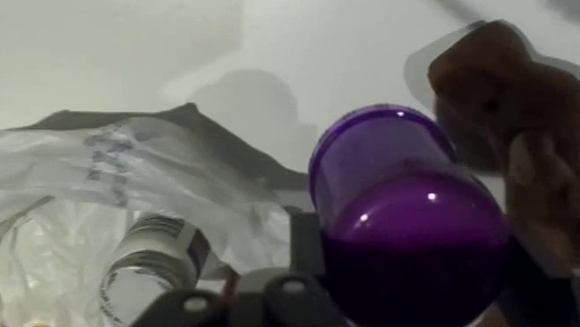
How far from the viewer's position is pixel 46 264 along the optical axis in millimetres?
408

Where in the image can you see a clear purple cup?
(411,231)

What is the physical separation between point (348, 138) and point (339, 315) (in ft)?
0.24

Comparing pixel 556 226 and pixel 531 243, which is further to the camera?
pixel 556 226

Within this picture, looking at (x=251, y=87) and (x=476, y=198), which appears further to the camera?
(x=251, y=87)

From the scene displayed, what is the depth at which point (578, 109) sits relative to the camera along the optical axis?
28.8 centimetres

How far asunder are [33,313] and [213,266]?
0.13m

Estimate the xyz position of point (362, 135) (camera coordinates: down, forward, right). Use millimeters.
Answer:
(-8, 177, 20)

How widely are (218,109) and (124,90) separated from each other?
0.06m

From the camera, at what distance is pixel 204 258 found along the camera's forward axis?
0.35m

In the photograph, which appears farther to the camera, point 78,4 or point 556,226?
point 78,4

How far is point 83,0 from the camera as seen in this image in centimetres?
35.4

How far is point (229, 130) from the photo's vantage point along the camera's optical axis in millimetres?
369

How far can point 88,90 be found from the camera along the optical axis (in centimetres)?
37.3

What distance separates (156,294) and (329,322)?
214 millimetres

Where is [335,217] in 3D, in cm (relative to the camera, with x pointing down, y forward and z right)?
(1.3, 14.9, 1.1)

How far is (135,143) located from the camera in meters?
0.30

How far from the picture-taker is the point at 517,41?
0.31 metres
